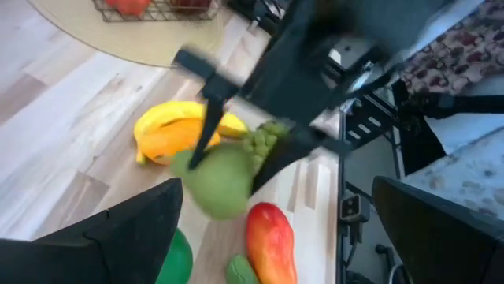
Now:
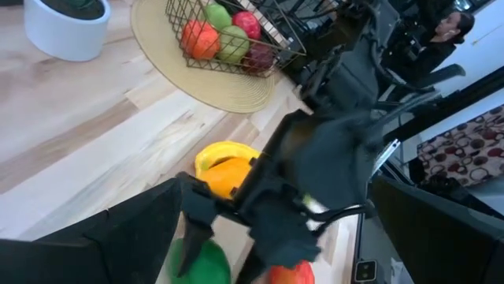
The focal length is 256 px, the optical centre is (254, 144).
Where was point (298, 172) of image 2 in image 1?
moved
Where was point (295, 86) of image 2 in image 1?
[250, 23]
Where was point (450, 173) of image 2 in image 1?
[432, 87]
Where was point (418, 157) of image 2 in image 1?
[400, 78]
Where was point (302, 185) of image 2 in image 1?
moved
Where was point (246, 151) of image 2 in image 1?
[196, 109]
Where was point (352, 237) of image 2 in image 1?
[334, 174]
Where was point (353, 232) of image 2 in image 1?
[334, 169]
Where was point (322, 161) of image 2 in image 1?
moved
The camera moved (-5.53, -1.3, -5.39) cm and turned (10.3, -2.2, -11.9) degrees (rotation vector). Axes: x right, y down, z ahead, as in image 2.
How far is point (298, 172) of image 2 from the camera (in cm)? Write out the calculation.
Same point in image 1: it moved, so can't triangulate
Depth by eye ≈ 18.3 cm
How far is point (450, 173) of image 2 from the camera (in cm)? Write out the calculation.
Same point in image 1: (432, 87)
Lens distortion: small
With the camera's turn undone = (432, 87) rotated by (-10.3, 2.2, 11.9) degrees = (448, 172)
Parallax in x = 448 - 450 = -2 px, too small to triangulate
Depth by eye ≈ 249.5 cm
